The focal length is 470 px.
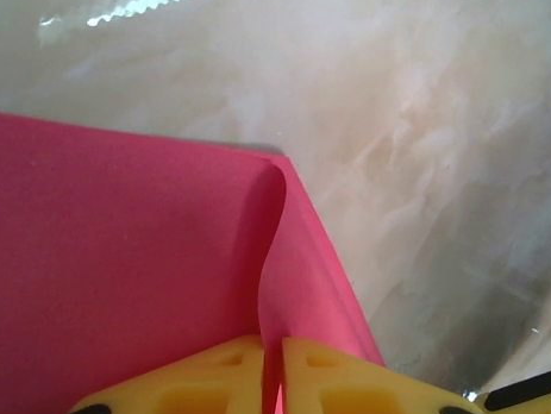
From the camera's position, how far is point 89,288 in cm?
6.9

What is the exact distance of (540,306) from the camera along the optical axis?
0.186 m

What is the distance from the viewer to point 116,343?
74 millimetres

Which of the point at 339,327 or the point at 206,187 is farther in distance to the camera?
the point at 339,327

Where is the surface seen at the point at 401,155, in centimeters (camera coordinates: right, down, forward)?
(2.8, -1.2, 10.4)

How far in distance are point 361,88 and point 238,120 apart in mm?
28

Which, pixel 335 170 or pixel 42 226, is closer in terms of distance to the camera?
pixel 42 226

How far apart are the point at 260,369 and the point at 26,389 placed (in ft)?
0.113

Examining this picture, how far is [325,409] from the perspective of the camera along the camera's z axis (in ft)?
0.232

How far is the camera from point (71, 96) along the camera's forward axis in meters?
0.060

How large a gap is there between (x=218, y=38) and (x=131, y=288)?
0.132ft

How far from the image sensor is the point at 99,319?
0.233 feet

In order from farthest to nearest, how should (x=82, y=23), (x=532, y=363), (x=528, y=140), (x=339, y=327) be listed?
(x=532, y=363) → (x=528, y=140) → (x=339, y=327) → (x=82, y=23)

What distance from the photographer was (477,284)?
0.147 metres

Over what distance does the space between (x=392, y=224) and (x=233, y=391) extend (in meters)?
0.057

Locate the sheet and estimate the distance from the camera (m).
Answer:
(77, 292), 0.068 m

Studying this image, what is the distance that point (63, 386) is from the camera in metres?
0.071

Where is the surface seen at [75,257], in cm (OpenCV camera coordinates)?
(-2.8, 0.7, 6.6)
